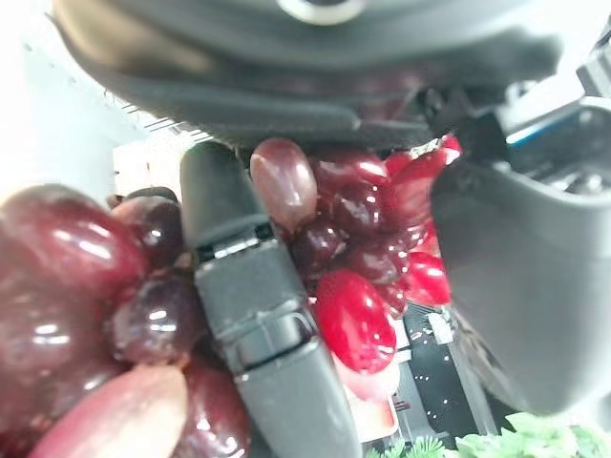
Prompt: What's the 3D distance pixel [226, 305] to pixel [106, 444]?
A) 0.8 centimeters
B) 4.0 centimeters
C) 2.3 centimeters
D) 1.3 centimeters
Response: B

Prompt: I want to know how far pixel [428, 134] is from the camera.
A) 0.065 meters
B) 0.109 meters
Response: A

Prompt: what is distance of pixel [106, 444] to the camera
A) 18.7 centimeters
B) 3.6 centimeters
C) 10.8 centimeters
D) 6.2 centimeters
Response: D

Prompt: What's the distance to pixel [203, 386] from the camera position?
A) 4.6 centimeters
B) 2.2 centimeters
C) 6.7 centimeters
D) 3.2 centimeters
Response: C

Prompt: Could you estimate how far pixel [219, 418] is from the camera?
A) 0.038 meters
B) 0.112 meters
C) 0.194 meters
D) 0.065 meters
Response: D

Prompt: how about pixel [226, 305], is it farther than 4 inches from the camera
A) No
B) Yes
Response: A

